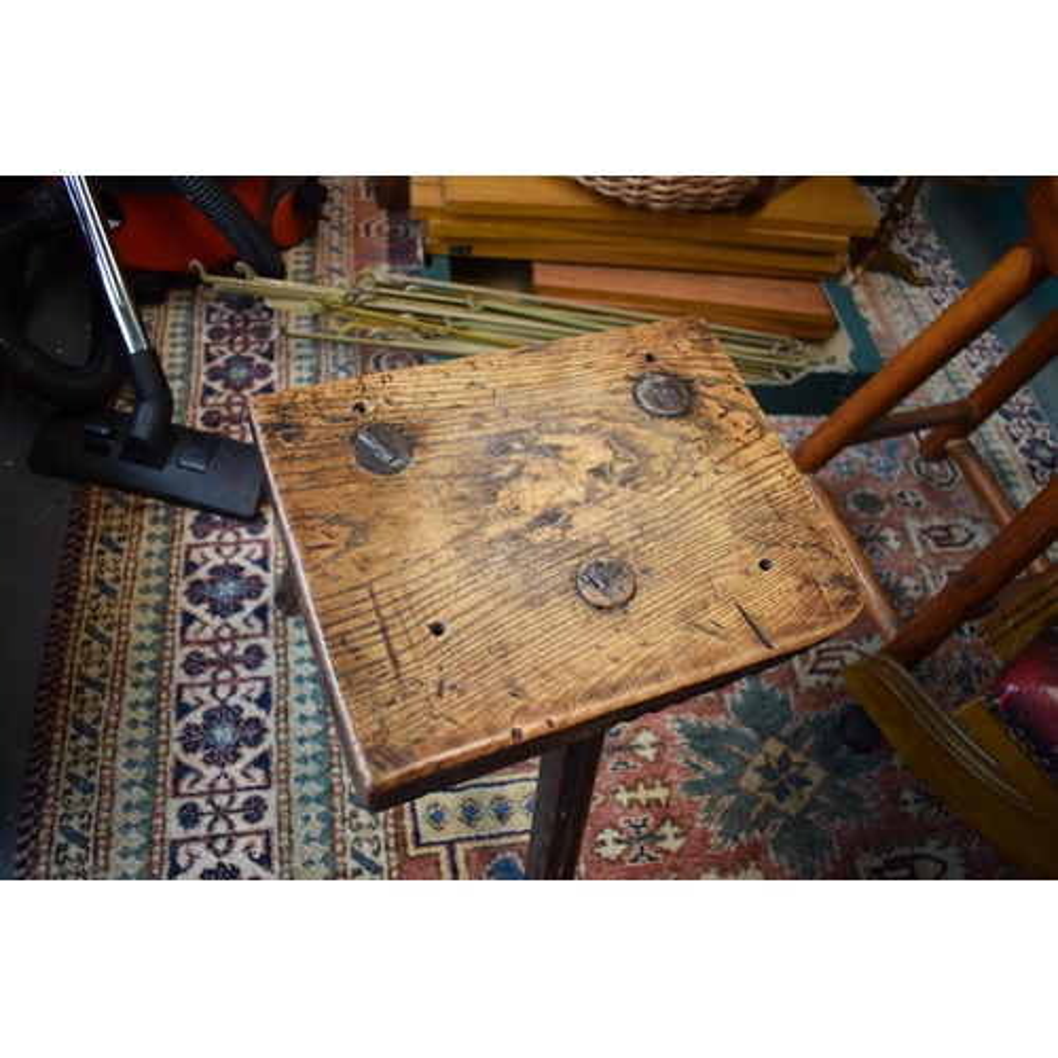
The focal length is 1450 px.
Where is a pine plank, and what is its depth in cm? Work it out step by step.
Location: (519, 536)
Endpoints: (299, 587), (815, 506)
Span in pixels = sqrt((815 - 299)^2 + (587 - 506)^2) = 522 px
Actual span: about 39.7 cm
Distance from the camera = focal length * actual span / span in pixels = 1450 * 39.7 / 522 = 110.3 cm
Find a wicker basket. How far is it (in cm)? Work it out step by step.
Location: (673, 191)
Endpoints: (574, 178), (752, 191)
Span in pixels = sqrt((752 - 574)^2 + (191 - 178)^2) = 178 px
Actual span: about 19.5 cm
Distance from the camera = focal length * actual span / span in pixels = 1450 * 19.5 / 178 = 158.8 cm
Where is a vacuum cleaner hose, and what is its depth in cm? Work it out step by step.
Location: (233, 223)
Endpoints: (187, 176), (284, 278)
Span in pixels = sqrt((284 - 187)^2 + (278 - 176)^2) = 141 px
Actual span: about 15.0 cm
Distance from the camera = focal length * actual span / span in pixels = 1450 * 15.0 / 141 = 154.3 cm
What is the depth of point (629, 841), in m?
1.38
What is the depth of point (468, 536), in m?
1.10
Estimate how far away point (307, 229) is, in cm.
182.3
